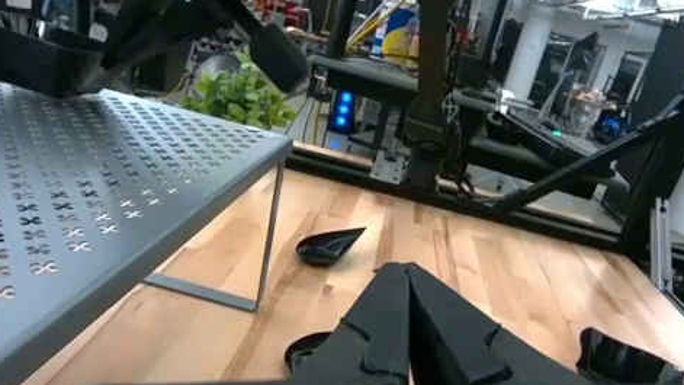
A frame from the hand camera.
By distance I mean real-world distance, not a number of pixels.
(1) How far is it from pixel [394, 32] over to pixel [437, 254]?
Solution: The distance is about 86.5 cm.
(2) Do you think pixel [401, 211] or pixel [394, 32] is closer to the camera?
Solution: Pixel [401, 211].
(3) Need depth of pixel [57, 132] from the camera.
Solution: Close to 25.2 cm.
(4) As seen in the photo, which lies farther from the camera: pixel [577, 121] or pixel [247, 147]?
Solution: Pixel [577, 121] is further away.
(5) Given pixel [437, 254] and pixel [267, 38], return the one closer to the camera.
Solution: It's pixel [267, 38].
